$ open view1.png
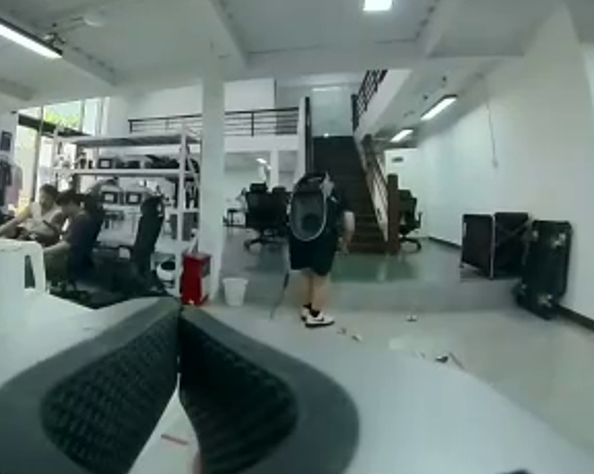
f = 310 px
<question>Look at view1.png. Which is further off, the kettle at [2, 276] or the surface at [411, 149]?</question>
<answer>The surface at [411, 149].</answer>
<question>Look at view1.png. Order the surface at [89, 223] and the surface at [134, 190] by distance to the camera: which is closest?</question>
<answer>The surface at [89, 223].</answer>
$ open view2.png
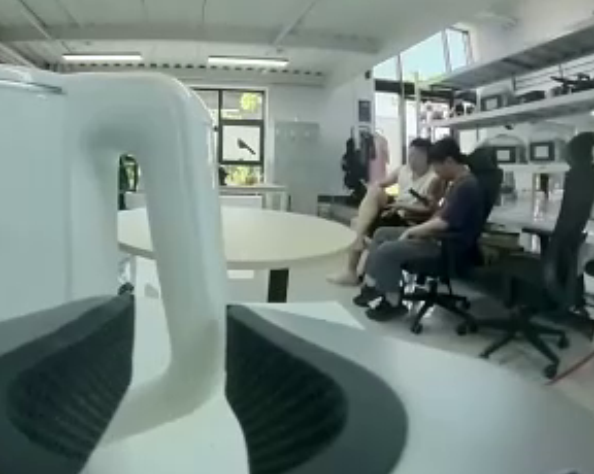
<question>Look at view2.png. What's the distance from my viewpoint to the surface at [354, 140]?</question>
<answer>521 cm.</answer>
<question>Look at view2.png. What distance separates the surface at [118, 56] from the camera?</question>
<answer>308 cm.</answer>
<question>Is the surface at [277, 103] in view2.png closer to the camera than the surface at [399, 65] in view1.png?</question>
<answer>No.</answer>
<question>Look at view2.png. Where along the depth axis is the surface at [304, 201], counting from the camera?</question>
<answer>516 cm.</answer>
